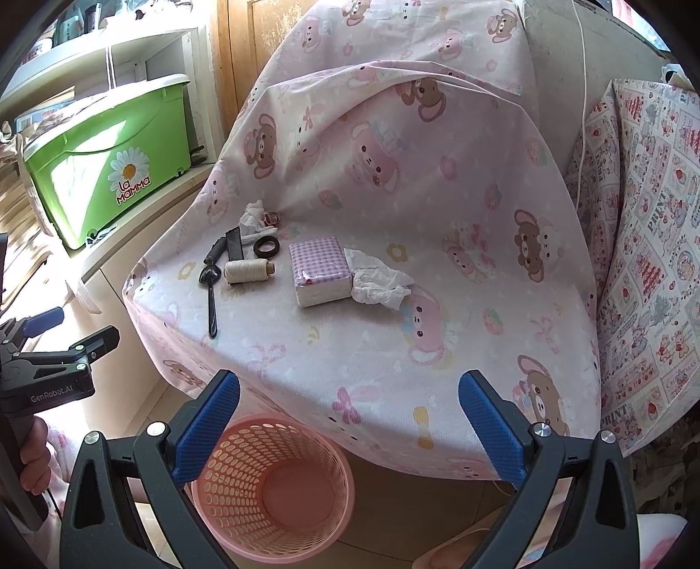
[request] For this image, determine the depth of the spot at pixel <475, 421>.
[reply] Its depth is about 8.7 cm.
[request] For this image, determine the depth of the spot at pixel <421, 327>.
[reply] Its depth is about 23.0 cm.
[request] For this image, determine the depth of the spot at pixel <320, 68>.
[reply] Its depth is about 36.1 cm.
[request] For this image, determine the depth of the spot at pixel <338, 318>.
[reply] Its depth is about 24.1 cm.
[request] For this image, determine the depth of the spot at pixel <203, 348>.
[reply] Its depth is about 22.2 cm.
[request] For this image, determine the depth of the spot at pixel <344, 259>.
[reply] Its depth is about 25.7 cm.
